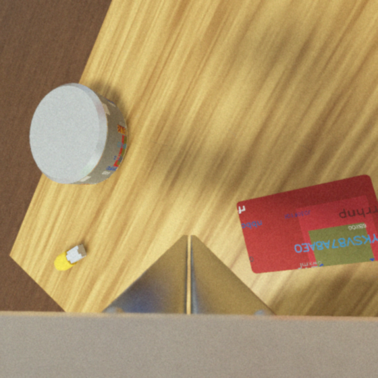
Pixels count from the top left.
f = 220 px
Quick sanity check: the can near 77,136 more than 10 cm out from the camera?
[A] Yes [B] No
A
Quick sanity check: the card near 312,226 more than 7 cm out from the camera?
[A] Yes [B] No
A
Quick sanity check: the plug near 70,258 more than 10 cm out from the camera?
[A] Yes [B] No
A
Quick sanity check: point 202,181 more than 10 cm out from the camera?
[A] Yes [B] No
A
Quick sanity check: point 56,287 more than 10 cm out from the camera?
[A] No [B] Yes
B
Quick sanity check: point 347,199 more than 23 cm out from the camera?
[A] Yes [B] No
B
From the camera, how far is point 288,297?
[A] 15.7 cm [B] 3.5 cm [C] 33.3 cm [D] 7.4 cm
A
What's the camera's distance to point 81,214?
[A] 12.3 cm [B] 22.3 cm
B
